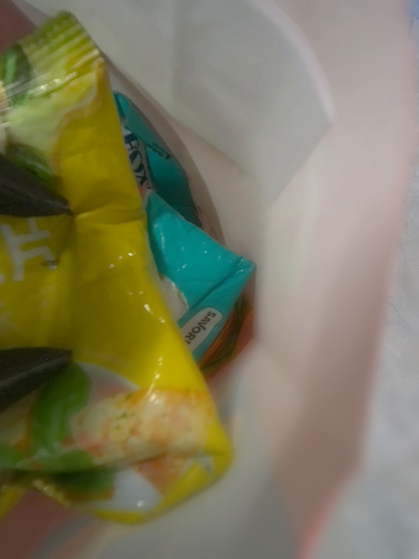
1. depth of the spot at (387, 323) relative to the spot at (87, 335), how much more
244mm
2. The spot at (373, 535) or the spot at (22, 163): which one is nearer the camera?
The spot at (22, 163)
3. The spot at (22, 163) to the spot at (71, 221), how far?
17mm
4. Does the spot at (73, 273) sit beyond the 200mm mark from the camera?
No
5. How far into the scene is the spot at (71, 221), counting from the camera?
88mm
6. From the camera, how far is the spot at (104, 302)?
86mm
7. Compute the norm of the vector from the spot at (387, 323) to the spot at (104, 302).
320mm
